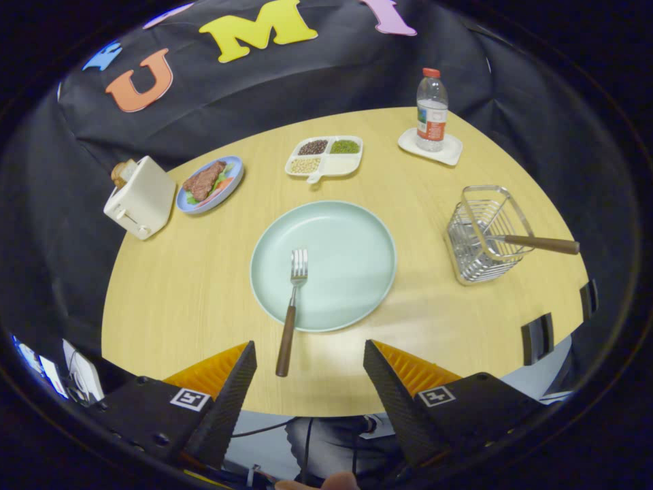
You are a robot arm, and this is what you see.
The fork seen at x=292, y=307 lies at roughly 9.9 inches from the camera.
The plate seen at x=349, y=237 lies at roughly 12.5 inches from the camera.
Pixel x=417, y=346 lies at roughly 8.6 inches from the camera.
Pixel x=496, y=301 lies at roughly 8.8 inches from the camera.
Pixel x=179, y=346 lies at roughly 10.3 inches from the camera.
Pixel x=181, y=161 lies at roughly 28.1 inches from the camera.
